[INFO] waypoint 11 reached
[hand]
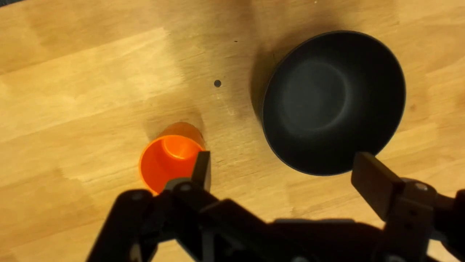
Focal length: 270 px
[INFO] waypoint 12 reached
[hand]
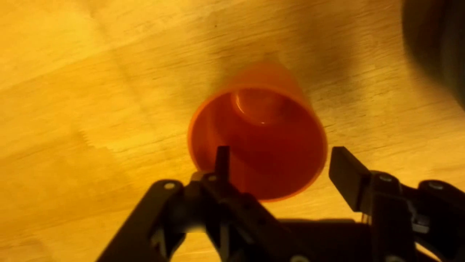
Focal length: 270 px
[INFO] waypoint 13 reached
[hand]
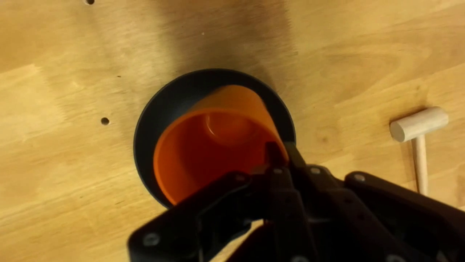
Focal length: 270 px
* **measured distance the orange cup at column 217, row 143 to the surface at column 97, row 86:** 16.9 centimeters
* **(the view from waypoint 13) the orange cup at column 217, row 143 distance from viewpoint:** 24.2 centimeters
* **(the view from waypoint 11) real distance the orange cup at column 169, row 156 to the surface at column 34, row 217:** 22.4 centimeters
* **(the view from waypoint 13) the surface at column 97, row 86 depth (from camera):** 30.8 centimeters
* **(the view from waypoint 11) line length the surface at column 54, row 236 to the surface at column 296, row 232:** 44.6 centimeters
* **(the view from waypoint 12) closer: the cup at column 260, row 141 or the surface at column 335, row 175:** the surface at column 335, row 175
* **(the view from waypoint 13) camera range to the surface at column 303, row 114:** 34.6 centimeters
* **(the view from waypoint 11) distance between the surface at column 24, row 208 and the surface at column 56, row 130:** 13.4 centimeters
